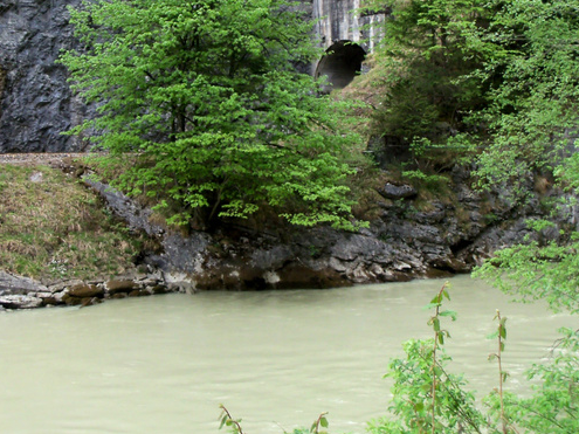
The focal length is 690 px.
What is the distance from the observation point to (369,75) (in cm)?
2296

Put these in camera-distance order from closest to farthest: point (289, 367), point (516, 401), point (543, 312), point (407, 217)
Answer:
1. point (516, 401)
2. point (289, 367)
3. point (543, 312)
4. point (407, 217)

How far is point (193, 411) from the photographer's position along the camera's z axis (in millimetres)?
7404

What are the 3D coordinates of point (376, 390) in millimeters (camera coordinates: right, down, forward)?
(983, 1983, 8109)

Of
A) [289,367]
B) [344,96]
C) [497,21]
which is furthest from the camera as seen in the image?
[344,96]

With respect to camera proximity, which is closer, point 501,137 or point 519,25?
point 501,137

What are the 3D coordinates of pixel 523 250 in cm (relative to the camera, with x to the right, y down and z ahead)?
(305, 43, 924)

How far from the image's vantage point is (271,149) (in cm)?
1480

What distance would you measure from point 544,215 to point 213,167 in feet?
33.3

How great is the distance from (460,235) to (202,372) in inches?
462

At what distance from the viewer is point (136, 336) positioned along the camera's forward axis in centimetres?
1104

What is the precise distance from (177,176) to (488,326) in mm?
7210

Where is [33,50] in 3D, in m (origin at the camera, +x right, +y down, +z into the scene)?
(-8.20, -5.32, 21.16)

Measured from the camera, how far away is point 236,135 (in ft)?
46.2

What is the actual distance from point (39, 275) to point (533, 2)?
11249mm

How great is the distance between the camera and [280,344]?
10.5 meters

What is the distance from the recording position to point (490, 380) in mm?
8426

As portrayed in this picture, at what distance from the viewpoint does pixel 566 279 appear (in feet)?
26.9

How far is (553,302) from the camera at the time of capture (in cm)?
678

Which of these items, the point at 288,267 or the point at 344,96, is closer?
the point at 288,267

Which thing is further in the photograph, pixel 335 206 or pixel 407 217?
pixel 407 217

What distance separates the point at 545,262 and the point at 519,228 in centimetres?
1152

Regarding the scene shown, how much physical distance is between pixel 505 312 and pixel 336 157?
5306 mm
